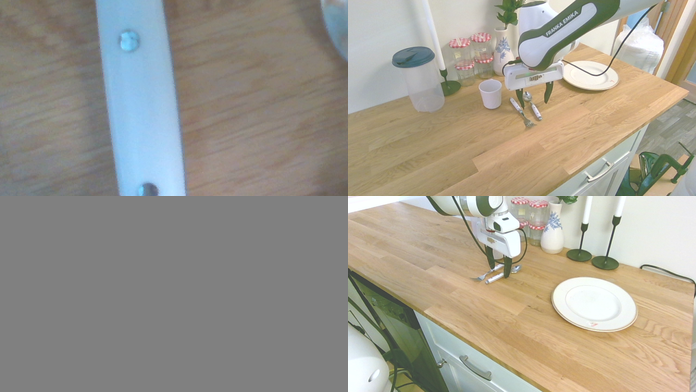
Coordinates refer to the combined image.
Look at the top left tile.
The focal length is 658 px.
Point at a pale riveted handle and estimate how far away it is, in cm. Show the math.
Position in the image: (137, 101)
Edges: (105, 96), (176, 88)
Apparent size = √((176 − 105)² + (96 − 88)²) = 71 px
Real size ≈ 1.6 cm
Distance = focal length × real size ÷ apparent size = 658 × 1.6 ÷ 71 = 14.8 cm
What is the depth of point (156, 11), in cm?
15.3
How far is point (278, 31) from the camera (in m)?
0.168
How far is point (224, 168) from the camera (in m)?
0.165
